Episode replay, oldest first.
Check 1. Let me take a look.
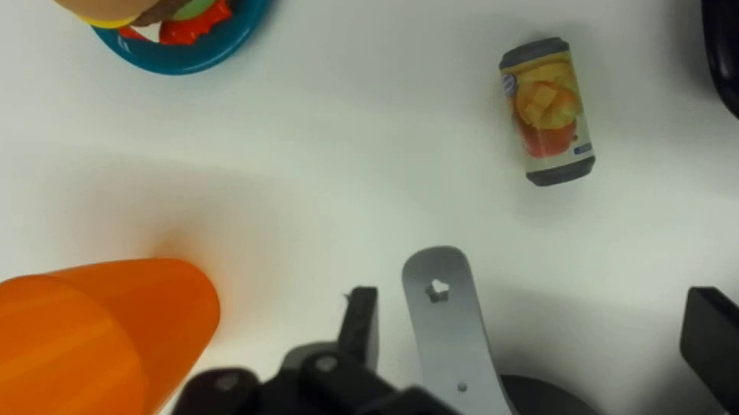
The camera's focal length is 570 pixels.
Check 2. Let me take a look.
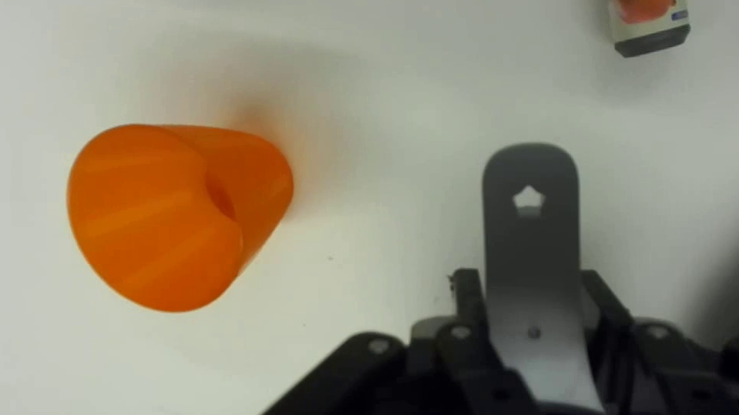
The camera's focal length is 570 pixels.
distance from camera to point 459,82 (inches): 10.2
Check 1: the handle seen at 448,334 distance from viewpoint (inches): 7.2
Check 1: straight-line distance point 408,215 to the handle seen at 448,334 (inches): 3.3
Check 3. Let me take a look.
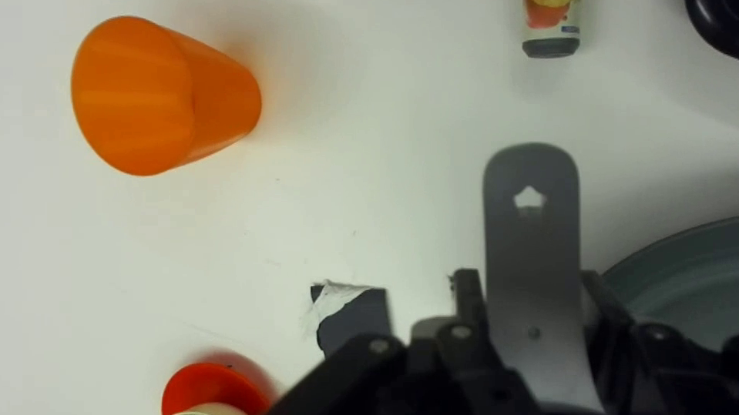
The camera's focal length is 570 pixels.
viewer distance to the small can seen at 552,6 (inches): 10.4
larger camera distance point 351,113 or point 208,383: point 208,383
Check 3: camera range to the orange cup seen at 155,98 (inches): 14.0
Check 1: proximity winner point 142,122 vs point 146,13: point 146,13
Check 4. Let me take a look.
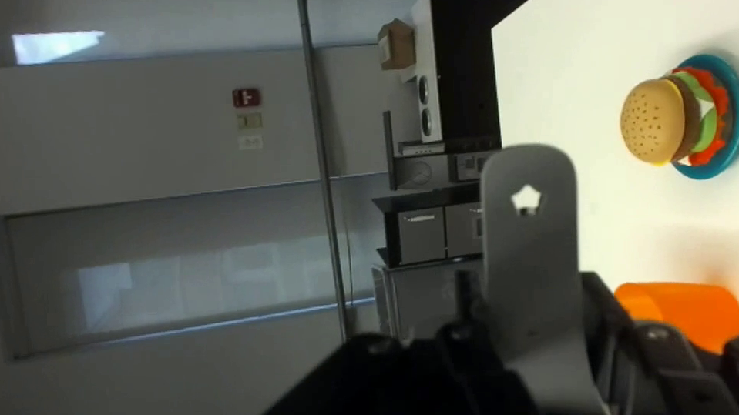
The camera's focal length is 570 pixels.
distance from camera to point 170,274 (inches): 127.4
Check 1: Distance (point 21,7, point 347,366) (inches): 10.6
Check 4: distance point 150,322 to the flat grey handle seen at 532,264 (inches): 134.2
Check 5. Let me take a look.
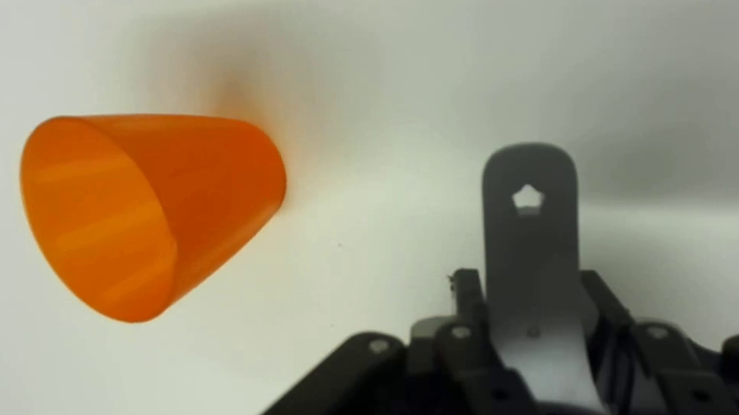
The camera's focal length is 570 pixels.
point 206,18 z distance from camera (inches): 10.2
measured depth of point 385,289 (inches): 10.1
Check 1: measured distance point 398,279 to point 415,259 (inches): 3.2
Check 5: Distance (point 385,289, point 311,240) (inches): 1.7
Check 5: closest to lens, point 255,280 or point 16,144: point 255,280
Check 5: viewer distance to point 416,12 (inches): 8.3
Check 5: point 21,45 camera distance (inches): 12.9
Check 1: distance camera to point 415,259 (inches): 7.3
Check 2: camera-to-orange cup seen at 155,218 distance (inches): 11.1
